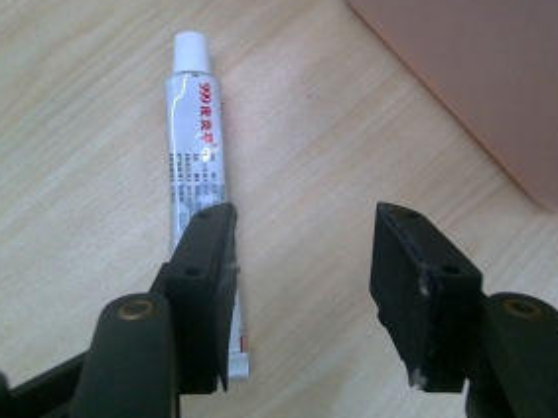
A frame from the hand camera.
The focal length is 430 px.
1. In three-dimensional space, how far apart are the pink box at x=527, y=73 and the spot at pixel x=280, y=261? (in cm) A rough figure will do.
Roughly 10 cm.
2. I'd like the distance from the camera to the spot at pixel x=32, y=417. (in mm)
Roughly 61 mm.
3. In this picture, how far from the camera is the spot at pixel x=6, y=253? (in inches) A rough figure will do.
Roughly 6 in.
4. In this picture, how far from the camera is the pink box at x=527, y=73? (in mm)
Roughly 135 mm.
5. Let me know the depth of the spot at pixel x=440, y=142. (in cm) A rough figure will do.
Roughly 18 cm.
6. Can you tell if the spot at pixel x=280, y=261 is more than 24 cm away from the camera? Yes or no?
No.
